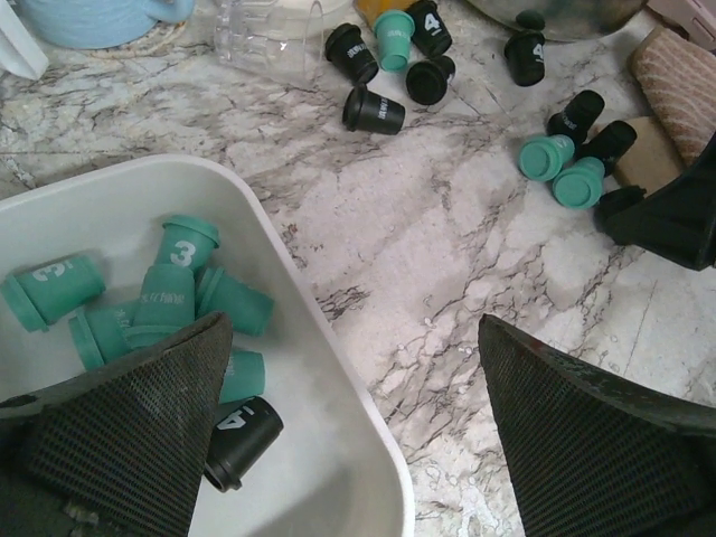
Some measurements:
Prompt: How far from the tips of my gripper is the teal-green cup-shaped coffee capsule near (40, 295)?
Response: approximately 17.9 centimeters

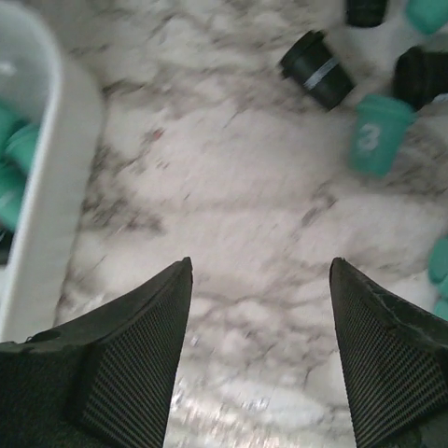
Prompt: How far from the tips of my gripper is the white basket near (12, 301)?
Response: approximately 15.4 centimeters

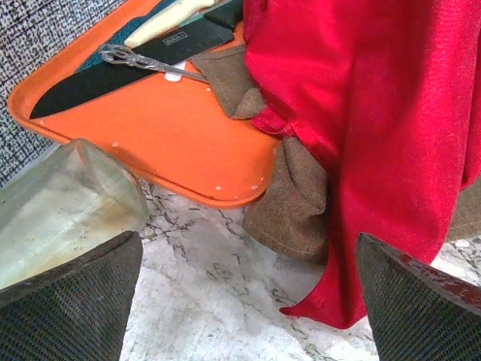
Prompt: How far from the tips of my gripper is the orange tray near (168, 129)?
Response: approximately 16.5 centimeters

